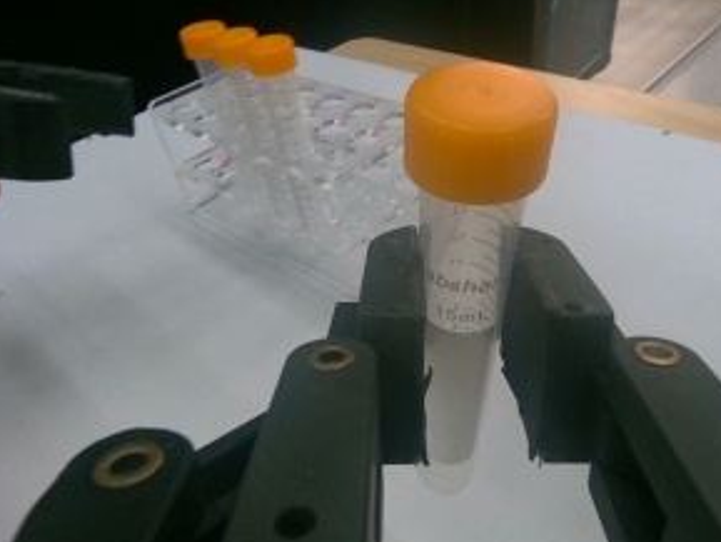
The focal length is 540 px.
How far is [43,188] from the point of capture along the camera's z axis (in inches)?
16.87

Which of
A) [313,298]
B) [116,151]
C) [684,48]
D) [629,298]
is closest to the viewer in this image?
[629,298]

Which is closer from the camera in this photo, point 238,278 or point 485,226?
point 485,226

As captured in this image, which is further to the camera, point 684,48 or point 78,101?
point 684,48

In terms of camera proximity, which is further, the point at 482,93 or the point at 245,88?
the point at 245,88

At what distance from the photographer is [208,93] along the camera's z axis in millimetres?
282

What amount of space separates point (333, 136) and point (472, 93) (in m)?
0.223

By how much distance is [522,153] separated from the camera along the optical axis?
0.201 ft

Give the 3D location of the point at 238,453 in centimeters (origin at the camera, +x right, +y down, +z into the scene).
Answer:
(-1.5, 2.2, 6.8)

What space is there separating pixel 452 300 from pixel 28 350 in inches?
11.24

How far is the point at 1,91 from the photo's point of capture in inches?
6.37

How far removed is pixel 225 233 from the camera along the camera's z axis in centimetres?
35.1

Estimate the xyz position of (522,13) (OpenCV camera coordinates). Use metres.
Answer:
(0.426, -0.674, 1.385)

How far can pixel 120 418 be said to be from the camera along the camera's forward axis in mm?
254

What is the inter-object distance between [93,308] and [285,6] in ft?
3.137

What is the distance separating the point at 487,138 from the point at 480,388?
5.5 cm

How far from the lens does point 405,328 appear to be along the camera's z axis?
7.3cm

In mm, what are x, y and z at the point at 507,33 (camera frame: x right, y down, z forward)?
(395, -635, 1420)

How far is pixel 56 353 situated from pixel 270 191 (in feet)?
0.444

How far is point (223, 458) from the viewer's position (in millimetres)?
66

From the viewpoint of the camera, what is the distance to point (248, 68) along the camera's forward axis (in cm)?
25.0

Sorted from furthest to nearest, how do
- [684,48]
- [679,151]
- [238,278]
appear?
[684,48] > [679,151] > [238,278]

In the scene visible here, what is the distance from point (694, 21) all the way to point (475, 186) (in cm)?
296.8
